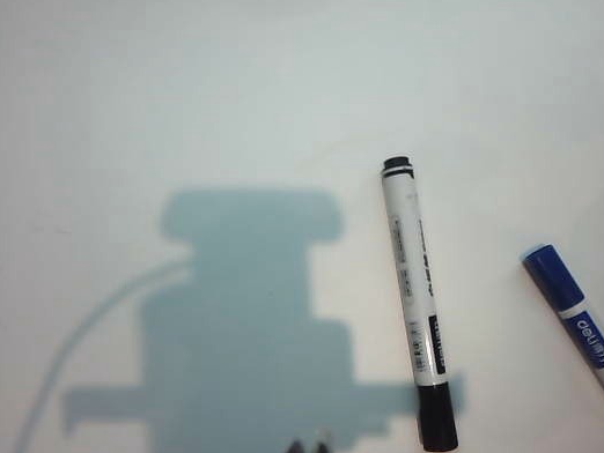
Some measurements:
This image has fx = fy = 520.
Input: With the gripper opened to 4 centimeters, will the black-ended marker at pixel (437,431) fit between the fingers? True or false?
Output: true
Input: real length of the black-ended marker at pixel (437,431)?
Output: It comes to about 14.4 centimeters.
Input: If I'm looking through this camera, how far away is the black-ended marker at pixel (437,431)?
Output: That's 25.1 centimeters.
